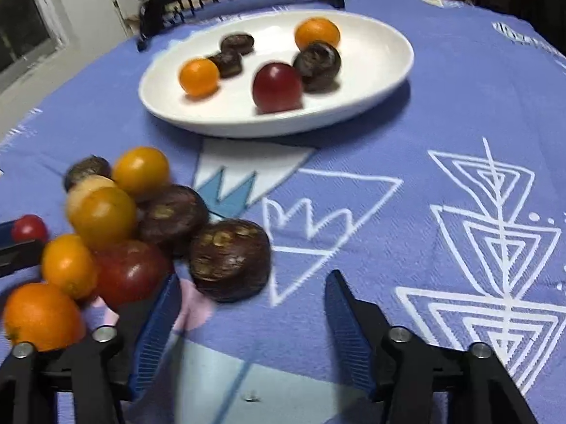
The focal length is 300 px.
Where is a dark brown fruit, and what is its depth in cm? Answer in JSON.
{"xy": [231, 251], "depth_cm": 12.9}
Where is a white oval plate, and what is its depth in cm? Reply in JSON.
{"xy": [376, 55], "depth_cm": 24.9}
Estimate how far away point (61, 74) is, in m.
1.085
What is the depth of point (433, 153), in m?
0.171
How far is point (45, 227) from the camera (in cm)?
16.7
